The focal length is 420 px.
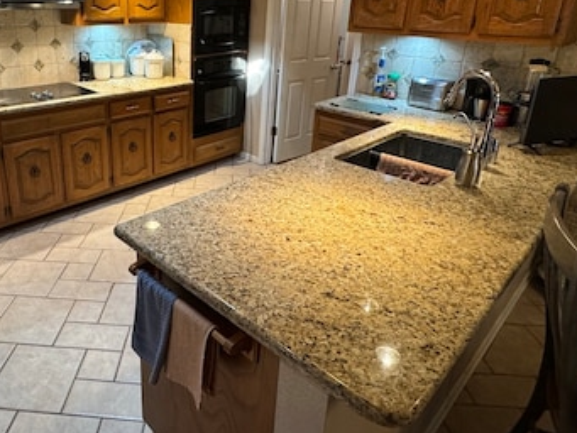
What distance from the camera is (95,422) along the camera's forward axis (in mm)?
1660

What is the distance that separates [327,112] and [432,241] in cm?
173

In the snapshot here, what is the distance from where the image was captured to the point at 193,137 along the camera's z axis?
11.7 feet

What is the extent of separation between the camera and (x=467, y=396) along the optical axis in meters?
2.11

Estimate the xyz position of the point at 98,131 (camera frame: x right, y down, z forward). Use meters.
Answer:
(-1.38, -0.62, 2.79)

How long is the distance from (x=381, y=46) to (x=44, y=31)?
253 cm

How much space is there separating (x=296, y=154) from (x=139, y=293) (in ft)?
10.9

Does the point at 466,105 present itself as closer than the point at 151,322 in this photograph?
No

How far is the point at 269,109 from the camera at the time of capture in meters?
3.90

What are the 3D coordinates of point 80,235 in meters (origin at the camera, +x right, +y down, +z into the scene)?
(-1.43, 0.14, 2.70)

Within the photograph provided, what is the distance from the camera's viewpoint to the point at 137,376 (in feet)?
6.13

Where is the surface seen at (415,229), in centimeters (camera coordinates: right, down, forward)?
(36, 2, 141)

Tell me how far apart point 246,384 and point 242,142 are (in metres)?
3.28

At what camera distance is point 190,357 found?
112 cm

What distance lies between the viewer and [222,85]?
3.64 m

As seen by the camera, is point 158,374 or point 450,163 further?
point 450,163

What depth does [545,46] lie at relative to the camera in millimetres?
2486

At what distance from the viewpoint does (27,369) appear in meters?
1.78

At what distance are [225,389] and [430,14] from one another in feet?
7.88

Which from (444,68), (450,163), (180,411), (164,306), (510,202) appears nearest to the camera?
(164,306)

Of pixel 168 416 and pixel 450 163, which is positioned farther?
pixel 450 163

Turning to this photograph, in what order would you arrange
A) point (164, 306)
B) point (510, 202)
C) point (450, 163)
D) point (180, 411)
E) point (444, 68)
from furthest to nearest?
point (444, 68), point (450, 163), point (510, 202), point (180, 411), point (164, 306)

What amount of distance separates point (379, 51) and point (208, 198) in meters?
2.26
